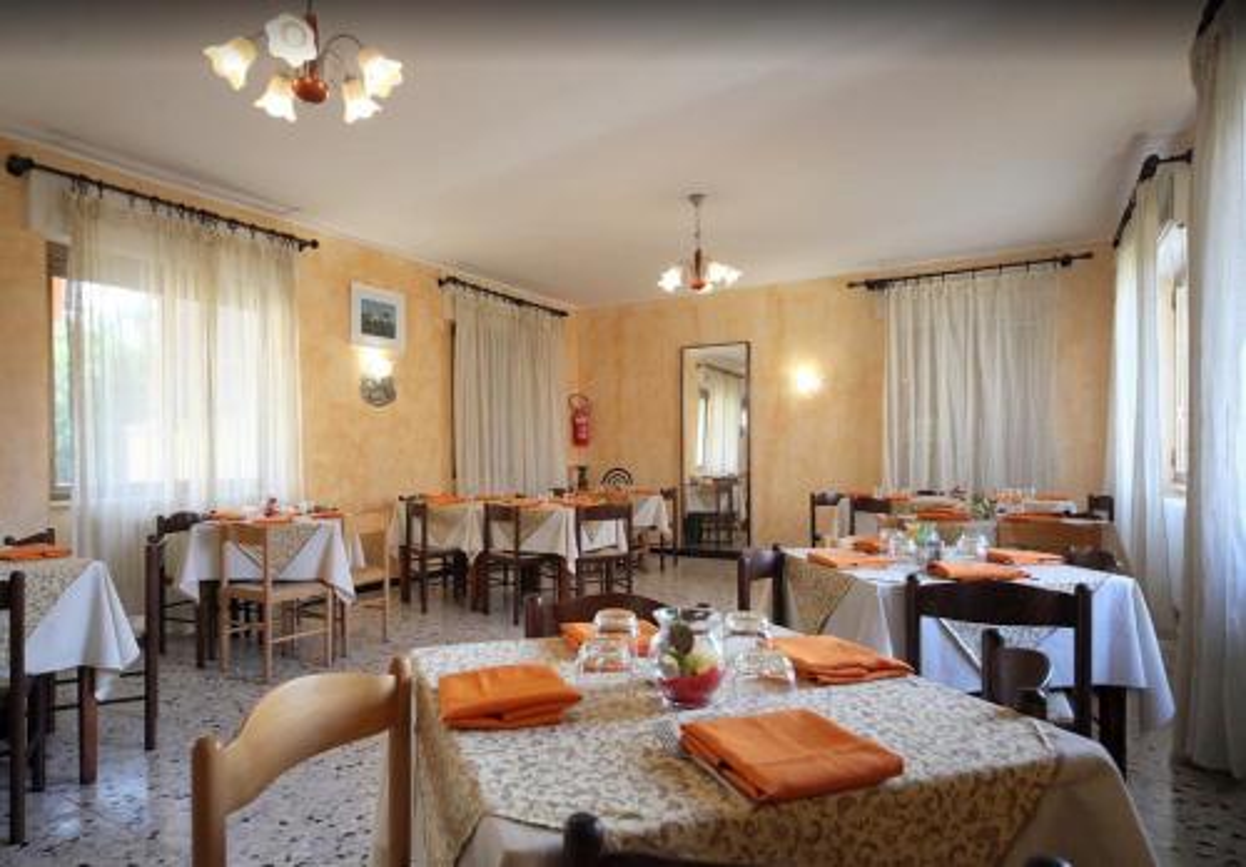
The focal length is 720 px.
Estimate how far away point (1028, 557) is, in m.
2.596
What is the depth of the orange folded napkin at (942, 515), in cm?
401.6
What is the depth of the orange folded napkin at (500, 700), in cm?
116.5
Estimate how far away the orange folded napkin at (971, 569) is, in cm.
235.6
